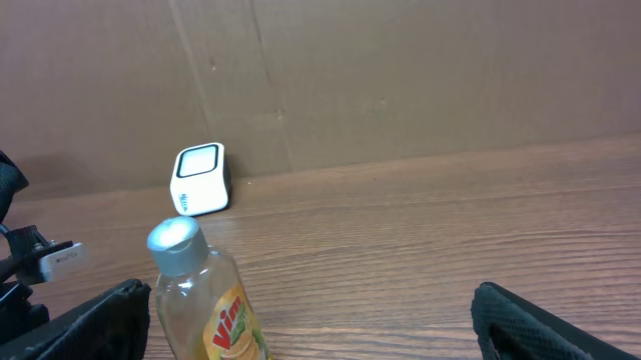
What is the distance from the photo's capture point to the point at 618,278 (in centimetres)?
29.7

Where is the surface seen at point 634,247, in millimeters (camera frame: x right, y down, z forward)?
(320, 70, 326)

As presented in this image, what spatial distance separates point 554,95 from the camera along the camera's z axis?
52.7cm

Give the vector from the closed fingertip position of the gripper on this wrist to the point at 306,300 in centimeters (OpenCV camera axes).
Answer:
(-1.1, 9.4, 24.7)

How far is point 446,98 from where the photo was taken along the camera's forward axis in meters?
0.56

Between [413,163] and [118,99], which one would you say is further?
[118,99]

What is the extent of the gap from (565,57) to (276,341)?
22.79 inches

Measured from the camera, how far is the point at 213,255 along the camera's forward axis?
214 millimetres

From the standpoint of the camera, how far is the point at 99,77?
24.82 inches

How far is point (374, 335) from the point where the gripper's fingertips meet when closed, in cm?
22.9

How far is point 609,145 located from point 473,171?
0.22m

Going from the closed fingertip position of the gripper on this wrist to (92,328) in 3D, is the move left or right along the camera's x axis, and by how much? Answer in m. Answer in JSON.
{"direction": "left", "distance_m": 0.050}

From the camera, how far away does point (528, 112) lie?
1.789 feet

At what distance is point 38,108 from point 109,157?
171mm

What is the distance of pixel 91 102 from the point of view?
2.162ft

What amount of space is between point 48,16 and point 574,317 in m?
0.88

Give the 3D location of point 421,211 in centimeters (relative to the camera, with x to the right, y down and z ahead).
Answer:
(14.3, 4.6, 45.0)

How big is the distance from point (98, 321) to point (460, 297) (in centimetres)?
31.3

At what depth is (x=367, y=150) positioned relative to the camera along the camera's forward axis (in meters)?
0.62

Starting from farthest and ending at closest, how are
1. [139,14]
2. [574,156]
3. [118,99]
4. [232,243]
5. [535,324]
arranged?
[118,99], [139,14], [574,156], [232,243], [535,324]

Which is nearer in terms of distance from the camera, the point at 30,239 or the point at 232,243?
the point at 30,239

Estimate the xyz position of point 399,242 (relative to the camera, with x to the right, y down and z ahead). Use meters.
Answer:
(0.100, 0.078, 0.399)

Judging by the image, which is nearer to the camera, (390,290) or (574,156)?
(390,290)

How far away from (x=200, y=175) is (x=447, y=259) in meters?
0.40

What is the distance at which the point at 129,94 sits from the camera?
2.091ft

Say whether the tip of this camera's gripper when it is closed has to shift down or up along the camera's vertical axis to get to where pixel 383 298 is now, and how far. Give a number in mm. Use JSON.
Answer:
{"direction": "down", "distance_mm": 86}

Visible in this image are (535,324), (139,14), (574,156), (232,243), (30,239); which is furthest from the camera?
(139,14)
